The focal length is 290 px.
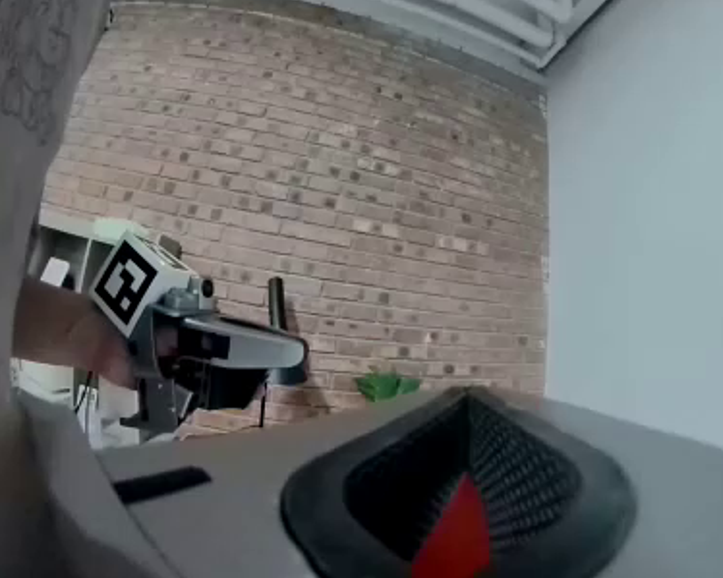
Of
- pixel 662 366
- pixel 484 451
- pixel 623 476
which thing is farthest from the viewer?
pixel 662 366

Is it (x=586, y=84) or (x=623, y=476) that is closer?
(x=623, y=476)

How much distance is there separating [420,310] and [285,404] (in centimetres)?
55.9

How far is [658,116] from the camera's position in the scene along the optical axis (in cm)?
51.5

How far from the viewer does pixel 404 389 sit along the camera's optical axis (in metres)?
0.895

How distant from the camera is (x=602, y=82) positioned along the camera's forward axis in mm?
759

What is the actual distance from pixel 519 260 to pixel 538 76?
1170 millimetres

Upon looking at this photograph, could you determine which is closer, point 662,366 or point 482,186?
point 662,366

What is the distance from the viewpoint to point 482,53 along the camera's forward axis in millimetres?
1155

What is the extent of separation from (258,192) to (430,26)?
1.193 m

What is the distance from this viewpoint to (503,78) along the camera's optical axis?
116.1cm

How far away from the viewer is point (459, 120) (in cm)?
111.2

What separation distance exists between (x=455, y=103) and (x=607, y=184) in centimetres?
77.6

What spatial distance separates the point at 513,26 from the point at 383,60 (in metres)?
0.629

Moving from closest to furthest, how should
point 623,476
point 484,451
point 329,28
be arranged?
point 623,476, point 484,451, point 329,28

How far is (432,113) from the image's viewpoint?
1.103 meters

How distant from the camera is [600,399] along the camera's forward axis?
2.455ft

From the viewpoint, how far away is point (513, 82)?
1163 mm

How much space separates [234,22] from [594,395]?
2.165m

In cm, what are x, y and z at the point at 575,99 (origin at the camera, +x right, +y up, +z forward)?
(96.2, 90.7, 94.1)

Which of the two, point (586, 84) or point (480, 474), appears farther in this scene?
point (586, 84)

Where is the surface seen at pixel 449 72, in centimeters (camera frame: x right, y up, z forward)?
(36.0, 104.4, 113.0)

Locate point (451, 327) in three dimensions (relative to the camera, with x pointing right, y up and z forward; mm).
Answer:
(323, -149, 1046)
